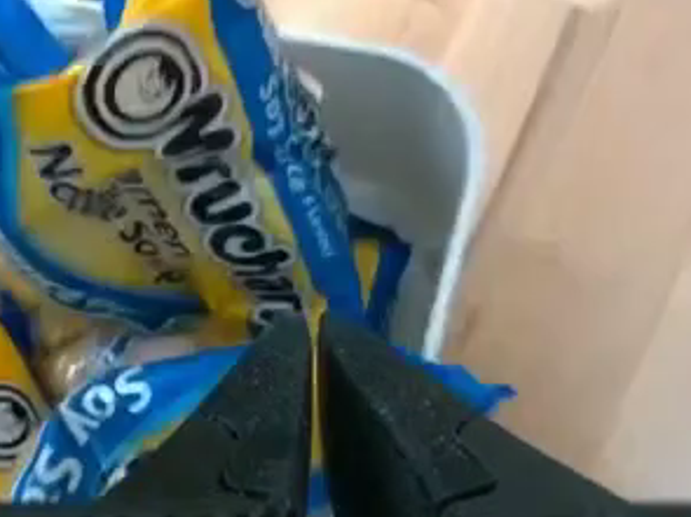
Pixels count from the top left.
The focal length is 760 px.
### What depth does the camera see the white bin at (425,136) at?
Close to 166mm.

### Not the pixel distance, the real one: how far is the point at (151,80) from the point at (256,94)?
About 19mm.

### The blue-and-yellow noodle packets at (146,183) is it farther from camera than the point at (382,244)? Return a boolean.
False

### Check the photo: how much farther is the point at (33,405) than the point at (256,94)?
The point at (33,405) is farther by 51mm.

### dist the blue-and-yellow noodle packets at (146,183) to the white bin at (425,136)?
roughly 63mm

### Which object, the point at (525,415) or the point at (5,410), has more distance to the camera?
I think the point at (525,415).

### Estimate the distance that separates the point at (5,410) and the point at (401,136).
They're about 112mm apart.

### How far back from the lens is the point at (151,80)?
Looks like 117mm.

